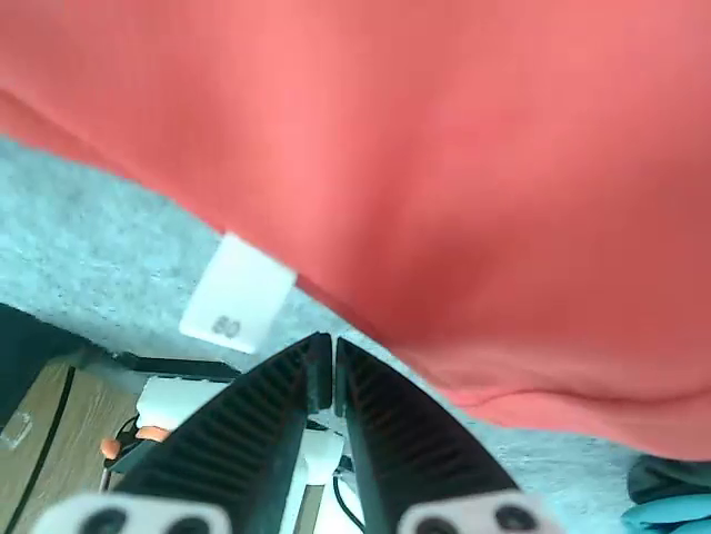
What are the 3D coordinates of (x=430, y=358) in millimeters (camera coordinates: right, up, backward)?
(21, -30, -166)

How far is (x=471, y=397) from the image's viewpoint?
181mm

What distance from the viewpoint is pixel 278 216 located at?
127 mm

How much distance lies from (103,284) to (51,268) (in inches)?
0.73

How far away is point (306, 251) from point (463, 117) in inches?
2.37

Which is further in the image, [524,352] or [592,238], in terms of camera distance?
[524,352]

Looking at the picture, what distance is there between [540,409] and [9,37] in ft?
0.596

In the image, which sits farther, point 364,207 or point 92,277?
point 92,277

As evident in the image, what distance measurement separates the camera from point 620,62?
7.9 cm

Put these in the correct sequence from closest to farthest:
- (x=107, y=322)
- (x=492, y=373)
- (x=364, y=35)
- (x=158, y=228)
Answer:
(x=364, y=35) < (x=158, y=228) < (x=492, y=373) < (x=107, y=322)

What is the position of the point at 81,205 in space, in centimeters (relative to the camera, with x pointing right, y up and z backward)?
(-8.1, 1.8, -14.3)

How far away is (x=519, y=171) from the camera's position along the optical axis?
0.100 metres

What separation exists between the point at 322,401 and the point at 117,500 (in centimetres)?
5.5

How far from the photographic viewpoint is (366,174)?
0.357ft

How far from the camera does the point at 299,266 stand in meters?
0.142

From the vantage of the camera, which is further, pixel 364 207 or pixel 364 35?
pixel 364 207

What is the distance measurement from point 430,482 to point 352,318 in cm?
7.9

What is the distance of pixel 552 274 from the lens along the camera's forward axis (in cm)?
12.1

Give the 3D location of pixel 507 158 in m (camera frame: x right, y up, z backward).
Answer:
(0.027, 0.021, -0.098)

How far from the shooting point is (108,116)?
0.112 m

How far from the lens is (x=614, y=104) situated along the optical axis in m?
0.084

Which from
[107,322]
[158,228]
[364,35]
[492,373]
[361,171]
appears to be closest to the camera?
[364,35]

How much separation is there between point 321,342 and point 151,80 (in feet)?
0.237
